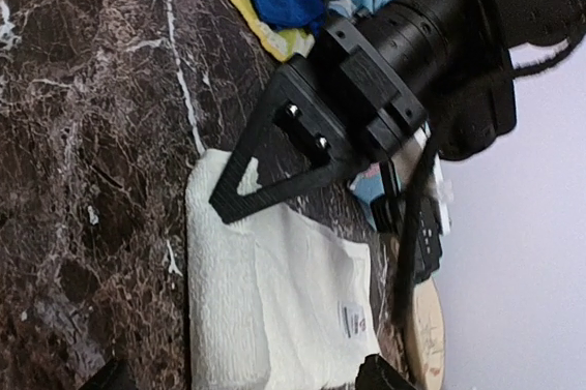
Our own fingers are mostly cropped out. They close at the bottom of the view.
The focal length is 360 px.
Input: I want to know the distance between the gripper fingertips and the yellow towel located at [286, 42].
Output: 33.5 cm
Input: How far are you from the white towel located at [281, 313]? Measure from the fingertips.
Output: 9.8 cm
Input: Teleop check — nudging the hand 30 cm forward, would it still be short of the label located at [352, 313]? (yes/no)
Output: no
Input: Does the label located at [352, 313] lie on the left-hand or right-hand side of the gripper?
Output: right
